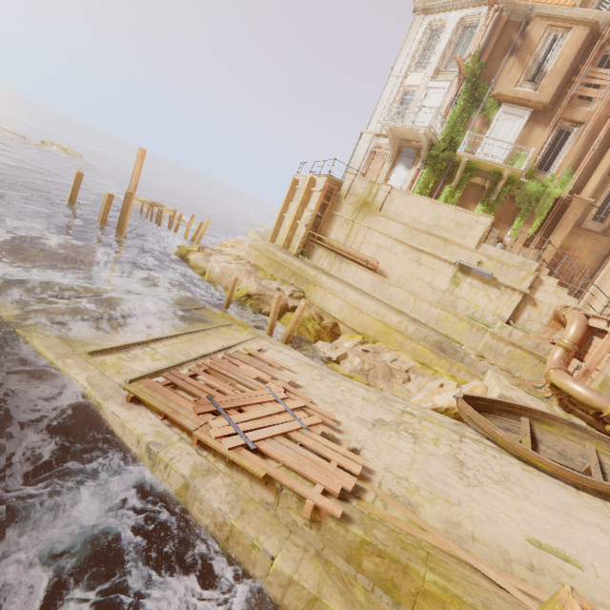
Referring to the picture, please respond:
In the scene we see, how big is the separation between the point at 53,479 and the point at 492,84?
83.5 ft

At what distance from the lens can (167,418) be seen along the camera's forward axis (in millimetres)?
6566

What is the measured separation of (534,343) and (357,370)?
726cm

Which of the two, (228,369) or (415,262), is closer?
(228,369)

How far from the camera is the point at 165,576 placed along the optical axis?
491 centimetres

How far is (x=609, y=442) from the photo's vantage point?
27.2 feet

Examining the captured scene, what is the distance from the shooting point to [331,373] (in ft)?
36.1

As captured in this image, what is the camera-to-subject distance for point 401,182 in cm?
2083

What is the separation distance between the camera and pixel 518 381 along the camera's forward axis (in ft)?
38.6

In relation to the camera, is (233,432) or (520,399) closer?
(233,432)

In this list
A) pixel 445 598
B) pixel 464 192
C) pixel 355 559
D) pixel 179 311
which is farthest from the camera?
pixel 464 192

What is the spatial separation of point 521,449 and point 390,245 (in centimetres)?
1085

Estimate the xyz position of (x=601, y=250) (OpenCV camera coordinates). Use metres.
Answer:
(17.00, -3.14, 17.47)

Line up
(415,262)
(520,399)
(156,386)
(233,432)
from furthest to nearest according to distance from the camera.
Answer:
(415,262) > (520,399) > (156,386) > (233,432)

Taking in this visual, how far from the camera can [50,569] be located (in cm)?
447

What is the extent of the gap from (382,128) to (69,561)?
25883 millimetres

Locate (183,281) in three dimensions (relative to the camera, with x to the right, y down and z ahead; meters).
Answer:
(-7.05, -1.35, 17.69)

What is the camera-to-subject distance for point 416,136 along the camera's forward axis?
1933cm

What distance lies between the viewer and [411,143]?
66.9ft

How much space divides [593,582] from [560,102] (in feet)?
71.1

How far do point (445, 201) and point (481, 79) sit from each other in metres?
7.21

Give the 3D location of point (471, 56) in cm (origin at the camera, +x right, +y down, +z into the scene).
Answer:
(955, -1426, 1752)
